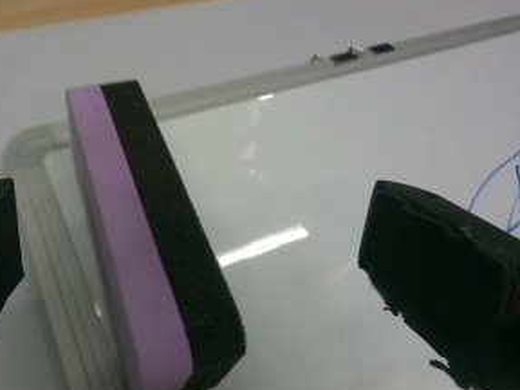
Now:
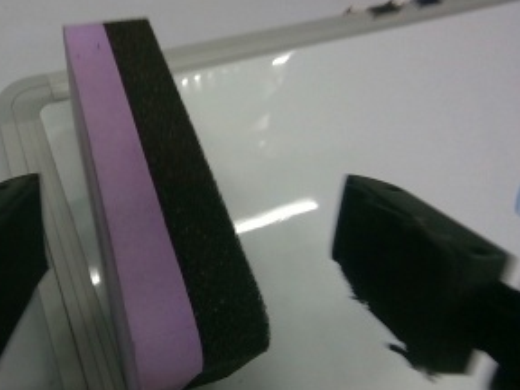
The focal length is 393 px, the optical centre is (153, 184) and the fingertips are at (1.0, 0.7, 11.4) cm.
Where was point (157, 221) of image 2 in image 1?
[151, 252]
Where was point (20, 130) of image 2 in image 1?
[27, 175]
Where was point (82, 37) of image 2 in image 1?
[82, 98]
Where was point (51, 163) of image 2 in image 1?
[55, 204]
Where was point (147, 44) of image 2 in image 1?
[138, 102]
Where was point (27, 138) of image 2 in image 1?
[33, 182]
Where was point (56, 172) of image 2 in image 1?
[60, 211]
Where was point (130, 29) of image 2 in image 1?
[123, 90]
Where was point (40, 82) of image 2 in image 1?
[43, 131]
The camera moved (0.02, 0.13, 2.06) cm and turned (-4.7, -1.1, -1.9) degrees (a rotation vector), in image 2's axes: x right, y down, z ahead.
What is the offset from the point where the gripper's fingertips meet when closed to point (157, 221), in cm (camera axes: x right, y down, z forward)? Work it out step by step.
Match in image 1: (151, 252)
Lens distortion: small
Without the rotation = (151, 252) rotated by (4.7, 1.1, 1.9) degrees = (157, 219)
Parallax in y = 219 - 221 = -2 px, too small to triangulate
Depth ≈ 8.7 cm
Right of the camera = (x - centre x) * depth / focal length = (157 - 153) * 8.7 / 393 = 0.1 cm
Down from the camera = (y - centre y) * depth / focal length = (221 - 184) * 8.7 / 393 = 0.8 cm
Offset = (right, down, depth) - fingertips = (0.1, 0.8, 8.7) - (1.0, 0.7, 11.4) = (-0.9, 0.1, -2.7) cm
Between the fingers? maybe
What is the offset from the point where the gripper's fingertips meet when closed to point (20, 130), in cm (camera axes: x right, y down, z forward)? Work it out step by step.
Match in image 1: (27, 175)
Lens distortion: small
Without the rotation = (27, 175) rotated by (4.7, 1.1, 1.9) degrees = (35, 139)
Parallax in x = 35 - 20 = 15 px
Pixels from centre = 35 - 153 = -118 px
Depth = (focal length * move right - pixels from centre * move ahead) / parallax = (393 * 0.02 - (-118) * 2.06) / 15 = (7.86 - (-243.08)) / 15 = 250.94 / 15 = 16.7 cm
Right of the camera = (x - centre x) * depth / focal length = (20 - 153) * 16.7 / 393 = -5.7 cm
Down from the camera = (y - centre y) * depth / focal length = (130 - 184) * 16.7 / 393 = -2.3 cm
Offset = (right, down, depth) - fingertips = (-5.7, -2.3, 16.7) - (1.0, 0.7, 11.4) = (-6.7, -3.0, 5.3) cm
Between the fingers? no
